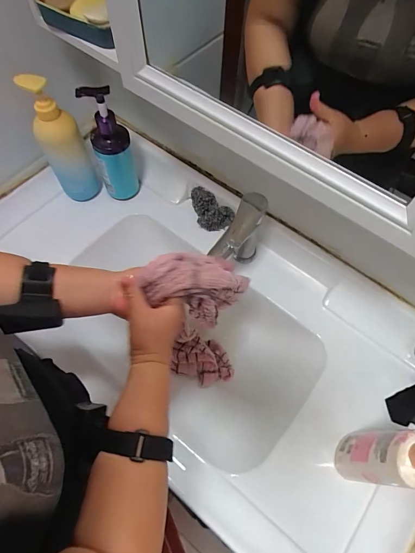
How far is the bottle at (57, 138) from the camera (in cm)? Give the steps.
Edges: (30, 74), (86, 201)
True size ≈ 25.5 cm
Apparent size = √((86 - 30)² + (201 - 74)²) = 139 px
Focal length ≈ 340 px
Depth = focal length · true size / apparent size = 340 · 25.5 / 139 = 62.4 cm
